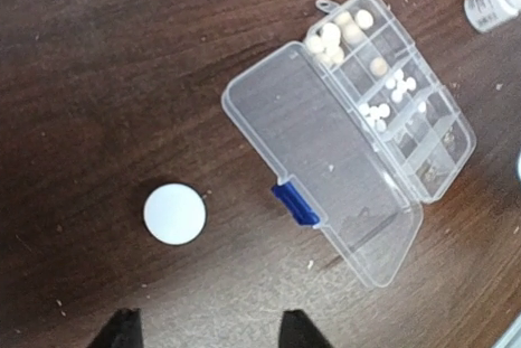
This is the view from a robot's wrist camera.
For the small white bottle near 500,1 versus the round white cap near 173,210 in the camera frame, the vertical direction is up.
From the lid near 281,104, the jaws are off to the left as seen in the photo.
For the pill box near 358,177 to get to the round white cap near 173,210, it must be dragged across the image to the left.
